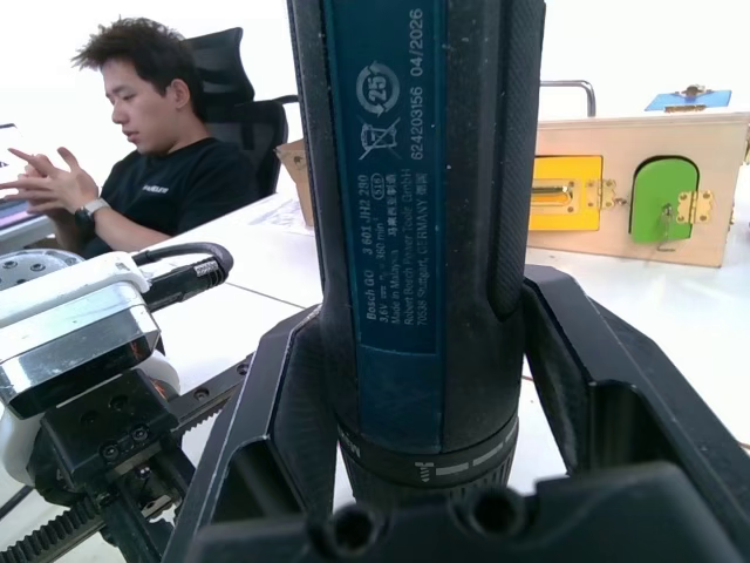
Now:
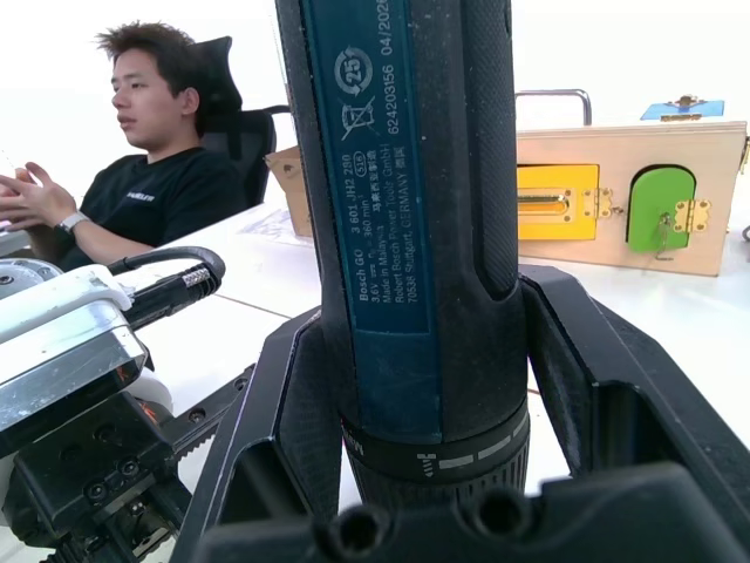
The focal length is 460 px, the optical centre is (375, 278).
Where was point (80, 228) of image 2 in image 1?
[101, 214]
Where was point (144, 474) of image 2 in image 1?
[152, 440]
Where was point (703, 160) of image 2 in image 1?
[707, 151]
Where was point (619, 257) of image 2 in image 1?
[621, 248]
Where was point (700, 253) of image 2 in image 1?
[702, 245]
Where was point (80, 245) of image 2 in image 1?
[100, 232]
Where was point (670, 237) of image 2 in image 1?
[673, 228]
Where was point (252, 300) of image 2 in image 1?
[260, 288]
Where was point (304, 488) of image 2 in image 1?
on the gripper
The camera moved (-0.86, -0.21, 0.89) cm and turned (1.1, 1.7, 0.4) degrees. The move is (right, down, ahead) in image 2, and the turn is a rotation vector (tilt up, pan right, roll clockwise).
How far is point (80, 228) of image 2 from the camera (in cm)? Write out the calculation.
Match in image 1: (101, 214)
Lens distortion: small
Corrected for the turn = (101, 214) rotated by (-1.1, -1.7, -0.4) degrees = (82, 224)
Disparity in y = 224 - 228 = -4 px, too small to triangulate
Depth ≈ 88.6 cm
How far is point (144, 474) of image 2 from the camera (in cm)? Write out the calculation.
Match in image 1: (152, 440)
Lens distortion: small
Corrected for the turn = (152, 440) rotated by (-1.1, -1.7, -0.4) degrees = (134, 454)
Disparity in y = 454 - 474 = -20 px
Pixels from centre = 454 - 278 = 176 px
Depth = (focal length × move down - pixels from centre × move ahead) / disparity = (460 × (-0.21) - 176 × 0.89) / (-20) = (-96.6 - 156.64) / (-20) = -253.24 / (-20) = 12.7 cm
